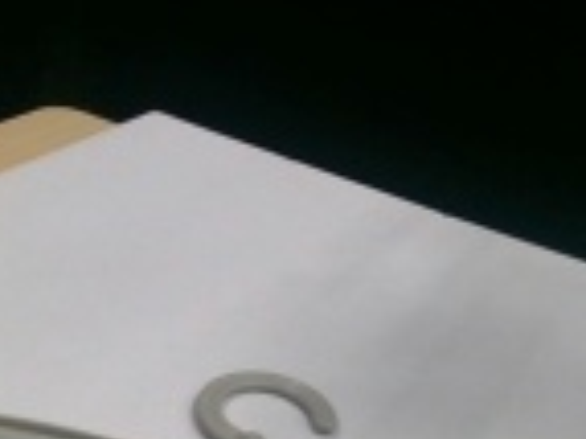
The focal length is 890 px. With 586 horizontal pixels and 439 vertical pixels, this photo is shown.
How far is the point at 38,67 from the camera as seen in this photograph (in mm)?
1471

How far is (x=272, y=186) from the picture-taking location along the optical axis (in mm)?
646

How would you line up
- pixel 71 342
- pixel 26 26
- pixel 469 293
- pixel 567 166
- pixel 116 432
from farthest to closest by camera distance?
pixel 26 26 > pixel 567 166 > pixel 469 293 > pixel 71 342 > pixel 116 432

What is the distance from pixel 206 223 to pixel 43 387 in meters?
0.200

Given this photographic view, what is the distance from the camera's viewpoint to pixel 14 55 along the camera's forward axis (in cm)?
150.6

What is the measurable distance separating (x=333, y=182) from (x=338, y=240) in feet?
0.297

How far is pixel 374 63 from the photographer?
107.0 centimetres

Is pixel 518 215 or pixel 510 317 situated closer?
pixel 510 317

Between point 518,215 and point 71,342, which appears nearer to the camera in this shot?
point 71,342

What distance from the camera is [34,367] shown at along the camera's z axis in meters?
0.412

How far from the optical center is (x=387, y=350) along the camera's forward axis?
0.483 metres

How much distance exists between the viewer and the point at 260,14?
1.150m

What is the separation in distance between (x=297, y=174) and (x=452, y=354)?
0.227 m

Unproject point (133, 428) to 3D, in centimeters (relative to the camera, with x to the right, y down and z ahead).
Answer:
(-7.2, 9.4, 38.8)

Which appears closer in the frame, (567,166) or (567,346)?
(567,346)

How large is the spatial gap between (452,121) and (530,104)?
0.088 metres

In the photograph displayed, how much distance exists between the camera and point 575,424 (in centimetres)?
45.7

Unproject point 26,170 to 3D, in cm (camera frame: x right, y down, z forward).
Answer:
(-18.3, -3.4, 59.7)

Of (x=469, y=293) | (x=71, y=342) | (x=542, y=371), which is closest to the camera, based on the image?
(x=71, y=342)

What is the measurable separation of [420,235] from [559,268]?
0.092 metres

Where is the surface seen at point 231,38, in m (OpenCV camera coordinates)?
(-0.085, -0.236, 1.191)

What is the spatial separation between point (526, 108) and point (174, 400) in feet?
2.205

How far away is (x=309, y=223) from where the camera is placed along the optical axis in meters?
0.603
